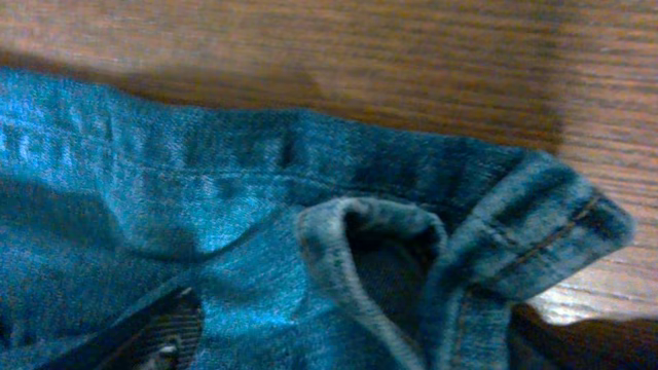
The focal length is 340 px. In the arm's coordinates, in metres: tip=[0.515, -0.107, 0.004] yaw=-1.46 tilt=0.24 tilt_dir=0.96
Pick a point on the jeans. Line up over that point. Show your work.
Jeans: pixel (360, 237)
Where the gripper would land: (325, 306)
Gap right in the picture ≈ 0.009 m
Gap up in the picture ≈ 0.021 m
Picture right, in the arm's axes = (cos(yaw), sin(yaw)) = (cos(-1.46), sin(-1.46)) = (0.111, -0.994)
Picture up, in the arm's axes = (-sin(yaw), cos(yaw)) = (0.994, 0.111)
Move = gap right × picture right + gap up × picture up = 0.009 × (0.111, -0.994) + 0.021 × (0.994, 0.111) = (0.022, -0.007) m
Goal = tip + move = (0.515, -0.107) + (0.022, -0.007) = (0.537, -0.114) m
Length of the move = √(0.022² + (-0.007)²) = 0.023 m
Lined up before the move (within 0.02 m)? 0.023 ≥ 0.02, so no
